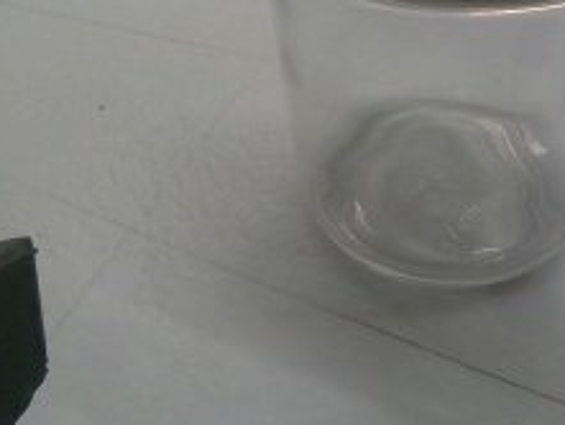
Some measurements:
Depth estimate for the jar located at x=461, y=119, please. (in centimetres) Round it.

20 cm

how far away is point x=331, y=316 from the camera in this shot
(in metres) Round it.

0.16 m

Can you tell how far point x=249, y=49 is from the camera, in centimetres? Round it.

24 cm

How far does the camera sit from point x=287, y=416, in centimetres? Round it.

14 cm

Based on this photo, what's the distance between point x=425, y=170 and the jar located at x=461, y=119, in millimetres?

27 mm

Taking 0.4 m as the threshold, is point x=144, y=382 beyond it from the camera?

Nope

